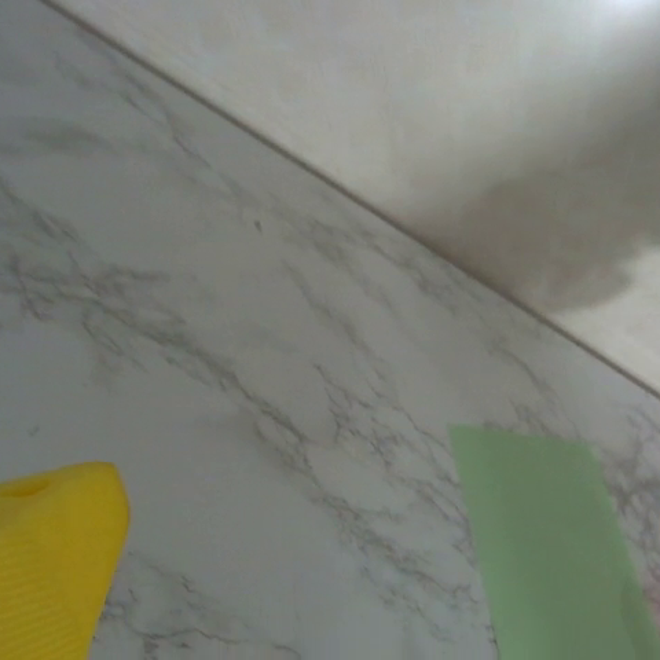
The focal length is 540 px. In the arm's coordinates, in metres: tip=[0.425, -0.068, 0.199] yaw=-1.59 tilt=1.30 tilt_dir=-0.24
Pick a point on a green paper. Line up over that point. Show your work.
Green paper: pixel (564, 594)
Going straight down, the gripper lands at: (97, 646)
Error right in the image ≈ 0.304 m
Error up in the image ≈ 0.070 m
Image right, in the arm's axes = (cos(yaw), sin(yaw)) = (cos(-1.59), sin(-1.59)) = (-0.019, -1.000)
Image up, in the arm's axes = (-sin(yaw), cos(yaw)) = (1.000, -0.019)
Move = error right · image right + error up · image up = 0.304 · (-0.019, -1.000) + 0.070 · (1.000, -0.019) = (0.064, -0.305) m
Goal = tip + move = (0.425, -0.068) + (0.064, -0.305) = (0.489, -0.373) m
Distance to move = √(0.064² + (-0.305)²) = 0.312 m
Lined up before moving (within 0.02 m)? 0.312 ≥ 0.02, so no
